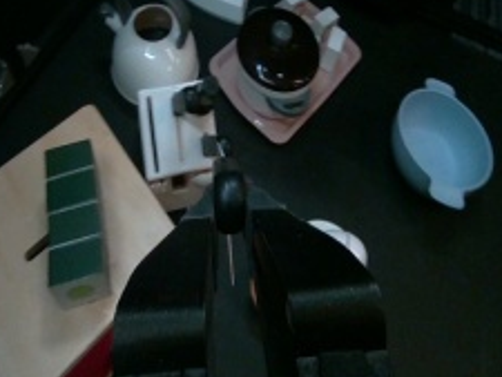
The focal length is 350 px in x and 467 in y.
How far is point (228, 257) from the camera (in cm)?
40.7
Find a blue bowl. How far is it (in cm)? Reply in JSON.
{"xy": [440, 141], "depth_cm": 49.7}
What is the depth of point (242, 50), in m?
0.463
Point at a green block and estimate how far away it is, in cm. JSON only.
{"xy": [79, 217], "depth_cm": 25.9}
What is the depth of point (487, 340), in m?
0.394
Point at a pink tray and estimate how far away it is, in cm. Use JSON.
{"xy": [340, 72], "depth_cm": 54.6}
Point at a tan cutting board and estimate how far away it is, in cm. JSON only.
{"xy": [14, 273], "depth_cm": 26.9}
